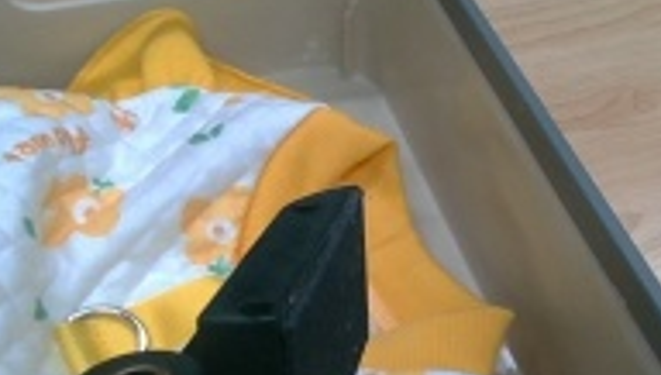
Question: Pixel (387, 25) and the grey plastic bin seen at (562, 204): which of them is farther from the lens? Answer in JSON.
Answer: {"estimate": "pixel (387, 25)"}

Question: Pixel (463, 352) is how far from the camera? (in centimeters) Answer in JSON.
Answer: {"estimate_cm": 20.5}

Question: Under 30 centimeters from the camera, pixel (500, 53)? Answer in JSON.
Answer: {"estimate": true}

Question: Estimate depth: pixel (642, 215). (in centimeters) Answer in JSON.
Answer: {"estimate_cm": 28.4}

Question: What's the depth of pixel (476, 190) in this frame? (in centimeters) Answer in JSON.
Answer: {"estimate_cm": 24.7}

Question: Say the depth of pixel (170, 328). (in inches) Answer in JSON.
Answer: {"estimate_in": 8.9}

